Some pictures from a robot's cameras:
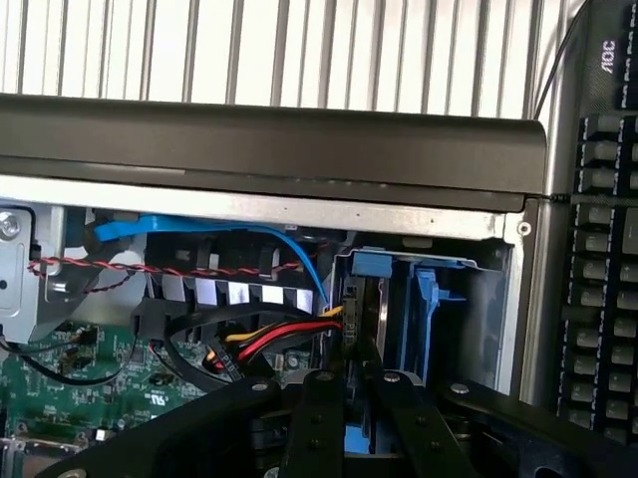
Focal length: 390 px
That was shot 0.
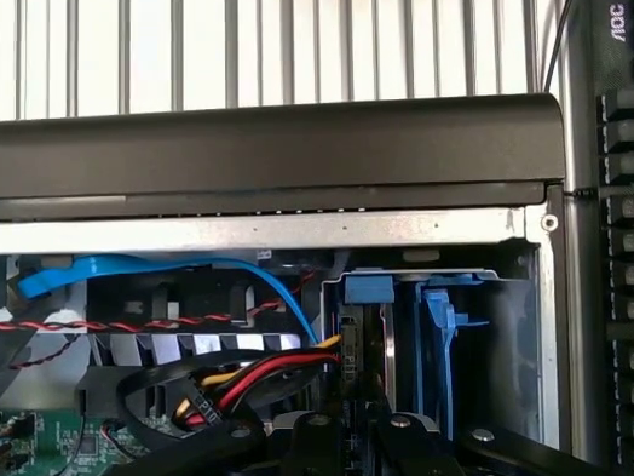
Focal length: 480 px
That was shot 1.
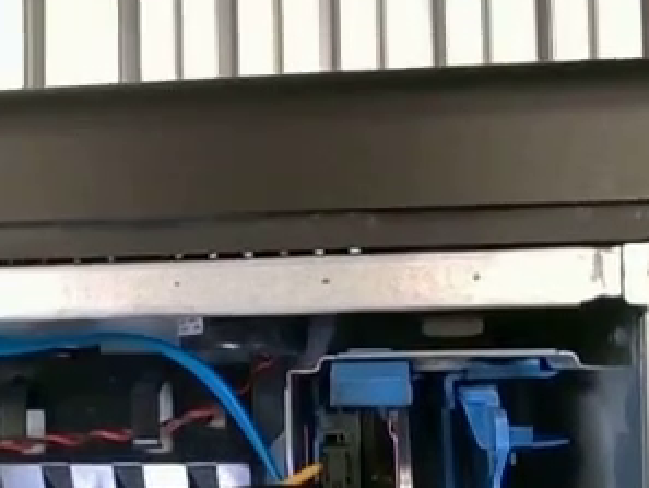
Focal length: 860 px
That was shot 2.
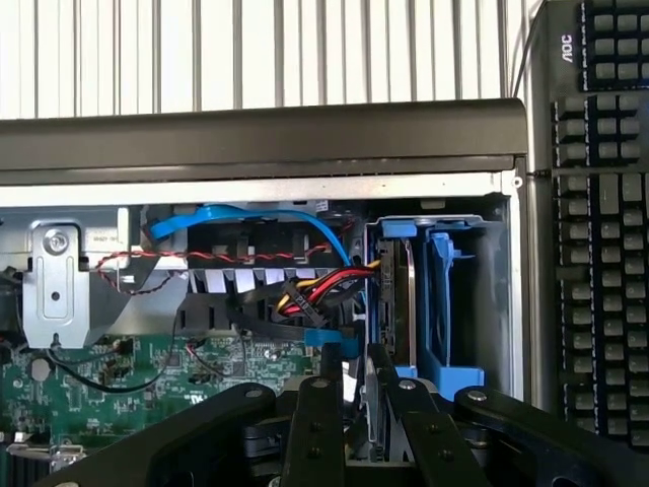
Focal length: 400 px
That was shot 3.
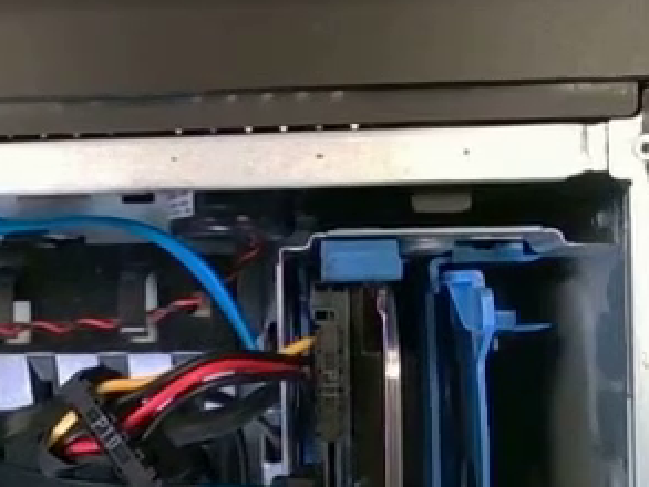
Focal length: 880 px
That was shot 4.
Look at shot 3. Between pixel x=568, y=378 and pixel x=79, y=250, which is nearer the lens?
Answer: Pixel x=79, y=250.
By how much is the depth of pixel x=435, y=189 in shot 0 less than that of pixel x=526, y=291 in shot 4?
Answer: 7.5cm.
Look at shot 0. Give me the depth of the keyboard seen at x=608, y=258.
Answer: 26.9cm.
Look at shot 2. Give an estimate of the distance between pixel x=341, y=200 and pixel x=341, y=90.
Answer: 2.2cm.
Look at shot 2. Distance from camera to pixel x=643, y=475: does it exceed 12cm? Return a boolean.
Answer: True
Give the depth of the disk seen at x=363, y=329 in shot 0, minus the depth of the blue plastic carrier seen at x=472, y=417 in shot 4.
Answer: -3.9cm.
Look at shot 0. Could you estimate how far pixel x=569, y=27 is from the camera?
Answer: 30.0cm.
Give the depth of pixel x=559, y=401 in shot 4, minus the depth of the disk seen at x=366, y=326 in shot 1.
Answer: 6.0cm.
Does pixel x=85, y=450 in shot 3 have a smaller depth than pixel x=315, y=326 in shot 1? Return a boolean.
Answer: False
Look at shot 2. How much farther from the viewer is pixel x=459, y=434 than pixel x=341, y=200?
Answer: 4.3cm.
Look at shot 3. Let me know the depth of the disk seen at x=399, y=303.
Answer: 20.5cm.
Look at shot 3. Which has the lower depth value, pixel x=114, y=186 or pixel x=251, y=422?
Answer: Pixel x=251, y=422.
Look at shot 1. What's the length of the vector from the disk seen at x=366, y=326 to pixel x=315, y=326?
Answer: 5.2cm.
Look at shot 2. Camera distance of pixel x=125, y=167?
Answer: 16.6cm.
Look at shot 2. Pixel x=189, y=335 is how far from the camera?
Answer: 19.6cm.
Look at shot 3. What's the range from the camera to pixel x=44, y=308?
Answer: 27.5cm.
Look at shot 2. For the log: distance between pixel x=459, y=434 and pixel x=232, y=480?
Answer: 6.3cm.
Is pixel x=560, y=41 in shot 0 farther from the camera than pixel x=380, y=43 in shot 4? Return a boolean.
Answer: True
